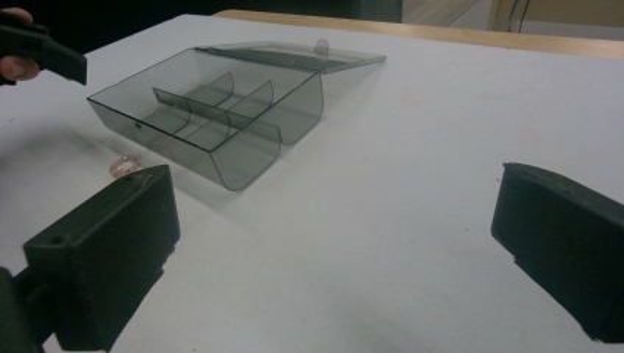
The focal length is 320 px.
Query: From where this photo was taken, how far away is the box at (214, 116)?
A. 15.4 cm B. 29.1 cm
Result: B
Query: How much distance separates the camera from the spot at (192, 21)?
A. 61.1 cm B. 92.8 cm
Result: A
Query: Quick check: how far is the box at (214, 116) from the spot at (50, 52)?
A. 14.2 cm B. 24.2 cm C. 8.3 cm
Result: A
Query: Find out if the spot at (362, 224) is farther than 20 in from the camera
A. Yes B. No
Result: B
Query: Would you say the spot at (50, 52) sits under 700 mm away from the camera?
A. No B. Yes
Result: B
